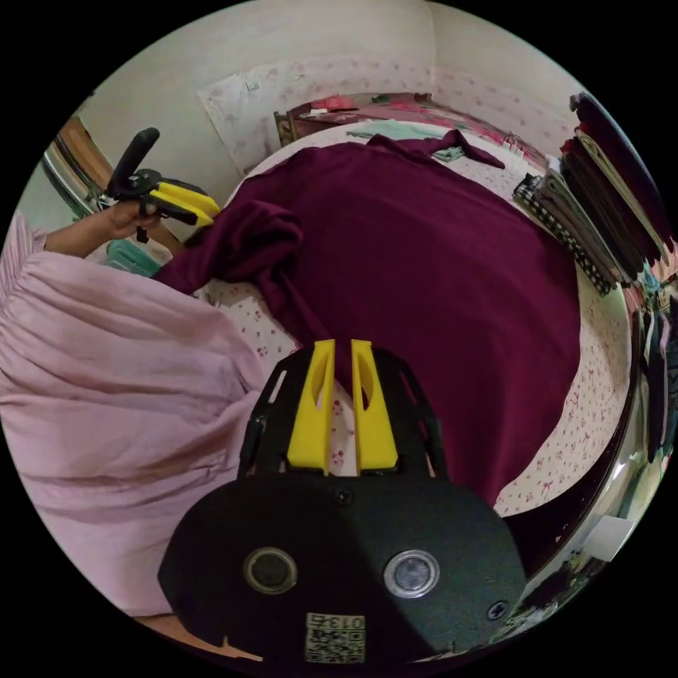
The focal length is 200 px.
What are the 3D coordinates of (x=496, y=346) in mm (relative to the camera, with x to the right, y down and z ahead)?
(197, 4, 202)

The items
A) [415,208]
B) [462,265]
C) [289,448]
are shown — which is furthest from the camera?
[415,208]

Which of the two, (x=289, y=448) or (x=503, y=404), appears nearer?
(x=289, y=448)

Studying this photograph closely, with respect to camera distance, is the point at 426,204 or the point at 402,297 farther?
the point at 426,204

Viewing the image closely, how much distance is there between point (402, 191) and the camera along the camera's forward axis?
298mm

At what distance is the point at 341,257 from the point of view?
10.47 inches

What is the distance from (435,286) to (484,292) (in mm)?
75

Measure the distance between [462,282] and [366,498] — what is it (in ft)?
0.903

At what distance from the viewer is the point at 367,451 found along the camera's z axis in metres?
0.062

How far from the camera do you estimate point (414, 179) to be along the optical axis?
0.310 meters

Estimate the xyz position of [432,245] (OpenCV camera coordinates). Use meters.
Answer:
(0.137, -0.145, 0.253)

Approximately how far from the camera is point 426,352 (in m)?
0.216

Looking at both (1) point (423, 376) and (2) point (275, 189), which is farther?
(2) point (275, 189)

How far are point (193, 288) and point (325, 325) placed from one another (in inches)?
8.54

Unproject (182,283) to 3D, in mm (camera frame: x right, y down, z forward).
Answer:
(-243, -92, 240)

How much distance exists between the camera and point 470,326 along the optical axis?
214 millimetres

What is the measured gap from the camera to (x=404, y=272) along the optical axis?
0.246 metres

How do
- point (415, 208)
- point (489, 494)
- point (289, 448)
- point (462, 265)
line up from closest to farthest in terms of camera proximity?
1. point (289, 448)
2. point (489, 494)
3. point (462, 265)
4. point (415, 208)

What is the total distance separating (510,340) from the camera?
0.659 feet

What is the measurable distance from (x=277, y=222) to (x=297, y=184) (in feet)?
0.683

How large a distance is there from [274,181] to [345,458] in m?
0.537

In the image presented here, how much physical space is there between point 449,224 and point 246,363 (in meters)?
0.372

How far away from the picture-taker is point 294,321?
239 millimetres
